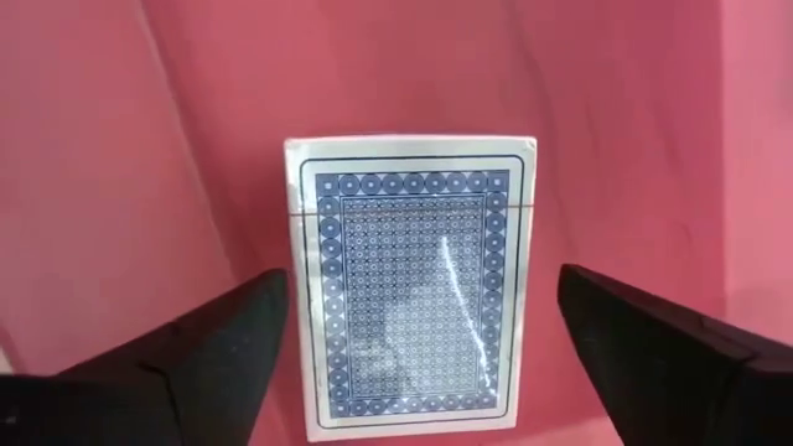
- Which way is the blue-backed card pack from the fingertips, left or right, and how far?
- left 7 mm
